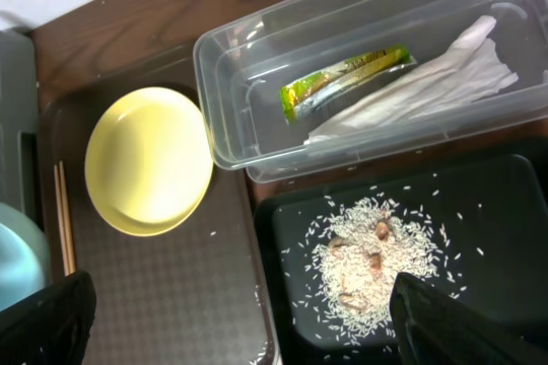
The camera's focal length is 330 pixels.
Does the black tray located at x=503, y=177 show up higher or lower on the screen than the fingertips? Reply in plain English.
The black tray located at x=503, y=177 is higher in the photo.
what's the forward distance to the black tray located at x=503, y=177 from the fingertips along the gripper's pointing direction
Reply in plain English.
In the gripper's forward direction, the gap from the tips to the black tray located at x=503, y=177 measures 0.204 metres.
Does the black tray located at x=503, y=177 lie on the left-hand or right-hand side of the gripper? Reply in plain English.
Compared with the jaws, the black tray located at x=503, y=177 is off to the right.
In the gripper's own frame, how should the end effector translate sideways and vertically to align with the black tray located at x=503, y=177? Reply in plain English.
The in-plane displacement from the gripper axis to the black tray located at x=503, y=177 amounts to 0.242 metres right and 0.051 metres down.
